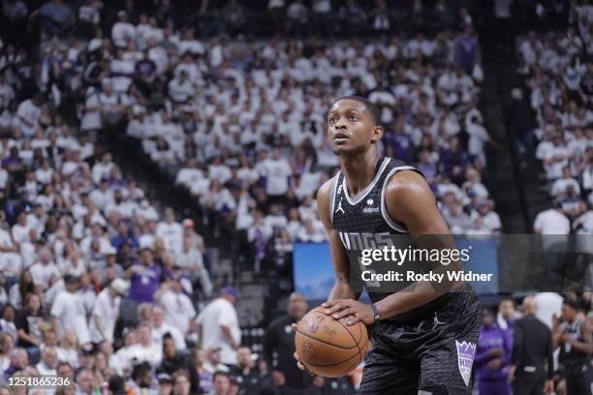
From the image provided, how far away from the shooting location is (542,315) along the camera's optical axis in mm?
11578

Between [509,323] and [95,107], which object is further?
[95,107]

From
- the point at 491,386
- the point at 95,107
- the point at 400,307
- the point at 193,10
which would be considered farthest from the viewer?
the point at 193,10

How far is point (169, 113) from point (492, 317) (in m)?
8.46

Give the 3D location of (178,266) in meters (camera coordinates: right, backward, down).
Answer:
(-1.62, -13.03, 0.95)

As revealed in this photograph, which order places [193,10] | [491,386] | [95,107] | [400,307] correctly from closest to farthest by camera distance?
[400,307] < [491,386] < [95,107] < [193,10]

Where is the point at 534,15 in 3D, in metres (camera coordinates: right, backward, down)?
(5.32, -21.17, -4.06)

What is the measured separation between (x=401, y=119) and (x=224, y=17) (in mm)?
5176

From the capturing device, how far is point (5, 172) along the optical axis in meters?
14.4

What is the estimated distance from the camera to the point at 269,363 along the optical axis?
33.5ft

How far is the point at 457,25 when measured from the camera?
21297 millimetres

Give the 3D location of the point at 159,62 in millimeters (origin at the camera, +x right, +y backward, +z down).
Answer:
(-2659, -18375, -2622)

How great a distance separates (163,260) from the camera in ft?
43.0

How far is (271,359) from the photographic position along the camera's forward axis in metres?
10.3

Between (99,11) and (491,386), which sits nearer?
(491,386)

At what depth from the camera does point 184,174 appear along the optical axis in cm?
1589

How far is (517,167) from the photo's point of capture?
17625mm

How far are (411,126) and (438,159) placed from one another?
46.7 inches

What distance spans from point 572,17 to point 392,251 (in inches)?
643

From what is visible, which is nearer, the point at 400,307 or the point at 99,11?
the point at 400,307

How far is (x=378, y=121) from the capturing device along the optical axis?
533 cm

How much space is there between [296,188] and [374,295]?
1046 cm

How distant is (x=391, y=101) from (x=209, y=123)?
3787 mm
